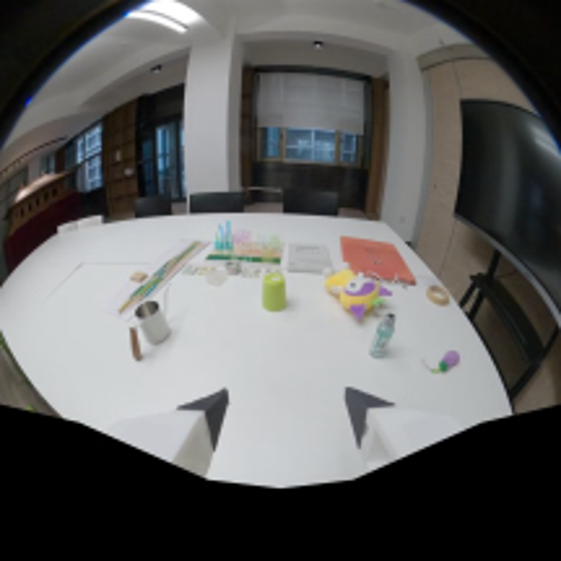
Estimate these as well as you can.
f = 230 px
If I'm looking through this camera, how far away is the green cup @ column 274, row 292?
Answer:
Roughly 24.0 inches.
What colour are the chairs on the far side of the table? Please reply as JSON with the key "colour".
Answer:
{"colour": "black"}
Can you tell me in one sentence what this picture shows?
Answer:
A fisheye view of a meeting room shows a big white table scattered with small items such as cups, a bottle and toys, with the two jaws of a gripper at the near edge.
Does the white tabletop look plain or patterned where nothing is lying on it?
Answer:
Mostly plain and smooth
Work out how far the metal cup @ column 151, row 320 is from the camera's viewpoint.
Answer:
Looks like 19.0 inches.
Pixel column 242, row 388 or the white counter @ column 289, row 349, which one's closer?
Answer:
Pixel column 242, row 388 is in front.
